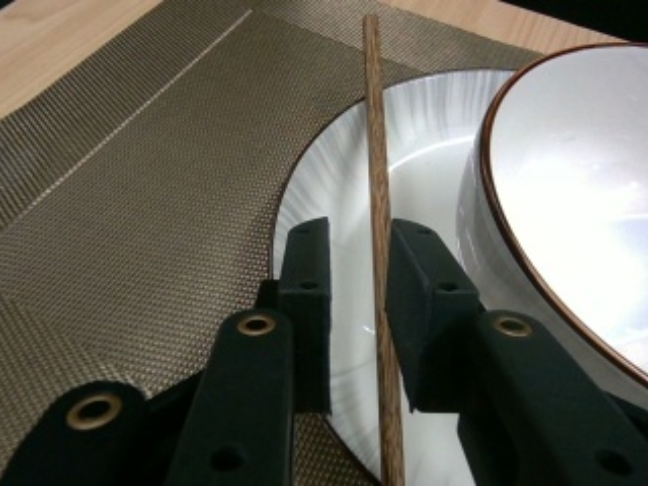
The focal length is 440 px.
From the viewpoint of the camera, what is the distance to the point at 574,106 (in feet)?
0.46

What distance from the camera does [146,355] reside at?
15.4cm

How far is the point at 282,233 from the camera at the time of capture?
0.15 metres

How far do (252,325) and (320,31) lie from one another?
0.739 feet

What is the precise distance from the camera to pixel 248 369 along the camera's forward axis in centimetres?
6.2

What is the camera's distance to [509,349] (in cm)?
6.6

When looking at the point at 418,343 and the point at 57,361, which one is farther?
the point at 57,361

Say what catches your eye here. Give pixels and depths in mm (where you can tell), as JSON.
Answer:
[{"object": "brown wooden chopstick", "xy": [375, 152]}, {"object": "white bowl", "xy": [618, 191], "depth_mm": 151}, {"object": "white plate", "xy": [335, 191], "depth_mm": 173}]

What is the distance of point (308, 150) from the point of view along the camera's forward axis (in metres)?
0.16

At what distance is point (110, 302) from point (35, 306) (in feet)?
0.09

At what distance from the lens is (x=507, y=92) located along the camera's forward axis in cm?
11.8

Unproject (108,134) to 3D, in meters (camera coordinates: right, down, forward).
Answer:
(-0.103, -0.052, 0.207)

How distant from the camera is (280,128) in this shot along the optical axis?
0.21m

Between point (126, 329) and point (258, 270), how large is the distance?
52 millimetres

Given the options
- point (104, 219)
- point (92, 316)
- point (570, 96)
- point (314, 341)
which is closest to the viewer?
point (314, 341)

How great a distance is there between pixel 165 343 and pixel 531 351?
0.421ft

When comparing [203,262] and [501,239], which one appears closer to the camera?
[501,239]

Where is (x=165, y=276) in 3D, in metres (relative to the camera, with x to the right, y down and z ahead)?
(-0.062, 0.013, 0.170)
